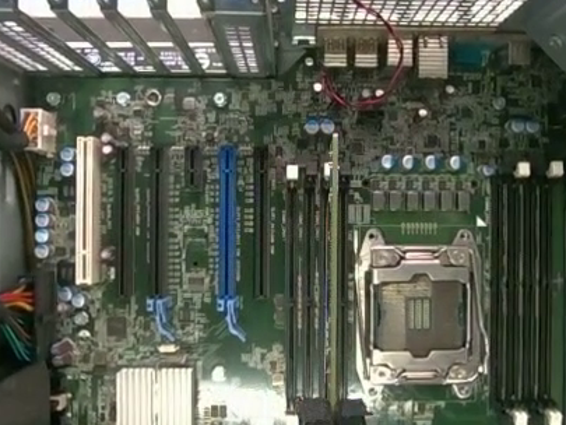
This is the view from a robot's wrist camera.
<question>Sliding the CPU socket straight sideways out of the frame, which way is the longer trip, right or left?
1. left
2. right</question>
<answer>1. left</answer>
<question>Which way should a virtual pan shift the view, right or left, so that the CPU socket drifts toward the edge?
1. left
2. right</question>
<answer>1. left</answer>
